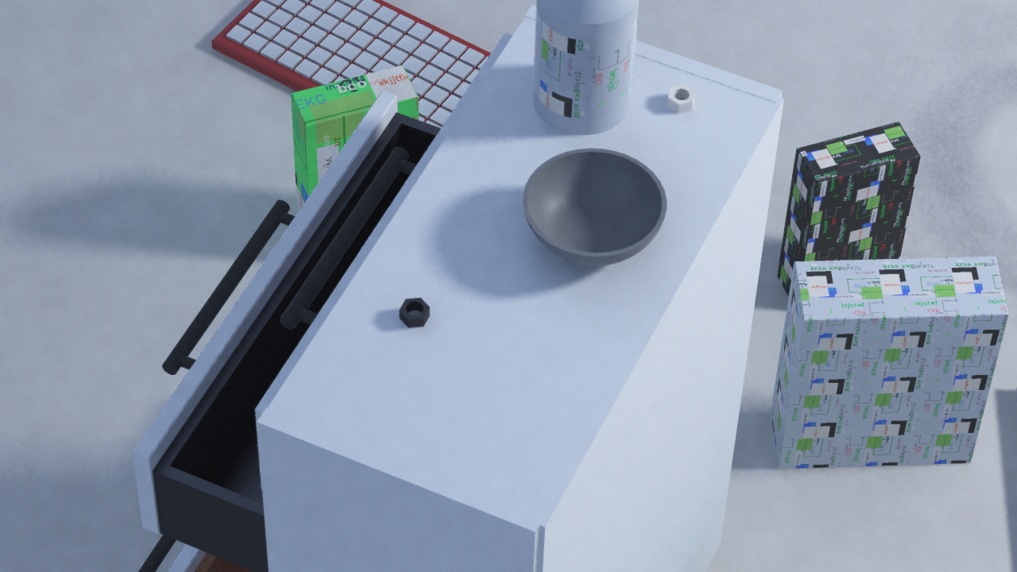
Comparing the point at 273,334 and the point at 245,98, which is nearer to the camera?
the point at 273,334

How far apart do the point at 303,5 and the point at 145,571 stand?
0.66 meters

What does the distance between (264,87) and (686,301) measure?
84.7 cm

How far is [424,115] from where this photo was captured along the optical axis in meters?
2.44

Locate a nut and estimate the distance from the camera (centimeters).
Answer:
(682, 94), 178.7 centimeters

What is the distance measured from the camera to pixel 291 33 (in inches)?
98.55

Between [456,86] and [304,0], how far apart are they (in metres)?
0.17

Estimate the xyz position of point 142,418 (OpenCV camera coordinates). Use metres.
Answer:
(-0.296, 0.107, 2.244)

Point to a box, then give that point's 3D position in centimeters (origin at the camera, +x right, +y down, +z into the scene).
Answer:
(887,361), at (29.0, 5.8, 212.3)

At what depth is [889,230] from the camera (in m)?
2.29

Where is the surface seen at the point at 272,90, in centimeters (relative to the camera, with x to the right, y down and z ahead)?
(-21.2, -17.5, 248.1)

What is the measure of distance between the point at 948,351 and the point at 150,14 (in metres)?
0.84

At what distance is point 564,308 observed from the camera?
5.496 feet

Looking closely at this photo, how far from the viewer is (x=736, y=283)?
1.86m

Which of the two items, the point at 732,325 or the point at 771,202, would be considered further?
the point at 771,202

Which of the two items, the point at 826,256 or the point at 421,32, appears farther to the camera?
the point at 421,32

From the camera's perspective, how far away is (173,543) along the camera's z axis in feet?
6.89

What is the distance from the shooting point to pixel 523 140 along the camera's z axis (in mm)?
1763

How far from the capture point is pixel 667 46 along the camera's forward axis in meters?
2.53
